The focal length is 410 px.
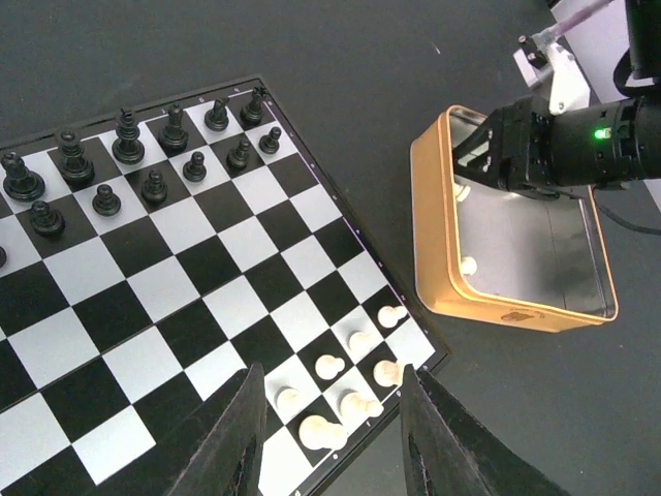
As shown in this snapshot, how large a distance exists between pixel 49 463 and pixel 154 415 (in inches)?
1.96

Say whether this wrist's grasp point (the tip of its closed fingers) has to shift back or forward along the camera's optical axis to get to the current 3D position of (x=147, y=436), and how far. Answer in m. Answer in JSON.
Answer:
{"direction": "forward", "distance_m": 0.122}

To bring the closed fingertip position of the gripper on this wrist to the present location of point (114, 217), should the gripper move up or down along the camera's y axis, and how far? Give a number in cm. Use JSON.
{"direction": "up", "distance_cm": 5.3}

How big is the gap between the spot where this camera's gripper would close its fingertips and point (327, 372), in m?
0.177

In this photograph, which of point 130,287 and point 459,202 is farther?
point 459,202

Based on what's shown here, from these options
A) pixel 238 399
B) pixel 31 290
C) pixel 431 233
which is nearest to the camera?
pixel 238 399

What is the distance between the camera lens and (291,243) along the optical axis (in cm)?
29.5

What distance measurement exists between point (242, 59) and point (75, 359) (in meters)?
0.273

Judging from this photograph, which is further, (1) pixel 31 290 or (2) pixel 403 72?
(2) pixel 403 72

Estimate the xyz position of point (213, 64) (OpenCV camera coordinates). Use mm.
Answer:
(-101, -156, 340)

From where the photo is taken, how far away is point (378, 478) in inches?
10.92

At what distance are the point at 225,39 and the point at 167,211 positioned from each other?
18.4 cm

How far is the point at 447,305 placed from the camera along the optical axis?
1.082 ft

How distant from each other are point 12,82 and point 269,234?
19.7 cm

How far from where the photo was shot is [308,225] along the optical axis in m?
0.306

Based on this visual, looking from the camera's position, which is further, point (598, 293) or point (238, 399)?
point (598, 293)

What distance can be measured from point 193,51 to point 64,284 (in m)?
0.219

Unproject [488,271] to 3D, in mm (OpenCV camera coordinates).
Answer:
(149, 21, 388)

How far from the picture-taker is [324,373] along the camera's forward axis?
266 millimetres

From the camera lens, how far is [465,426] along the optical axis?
2.52 inches

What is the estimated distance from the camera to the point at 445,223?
1.065ft

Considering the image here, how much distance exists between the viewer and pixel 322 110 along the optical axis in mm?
373

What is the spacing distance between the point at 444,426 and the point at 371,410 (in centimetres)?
19.5

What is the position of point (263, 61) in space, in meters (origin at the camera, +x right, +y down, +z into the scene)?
(-0.062, -0.170, 0.365)

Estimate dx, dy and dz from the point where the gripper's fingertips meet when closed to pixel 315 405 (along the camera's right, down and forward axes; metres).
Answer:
(-0.012, 0.067, 0.165)

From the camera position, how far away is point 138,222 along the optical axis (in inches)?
10.04

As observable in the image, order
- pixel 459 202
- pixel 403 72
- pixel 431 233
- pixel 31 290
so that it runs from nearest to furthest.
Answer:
pixel 31 290 < pixel 431 233 < pixel 459 202 < pixel 403 72
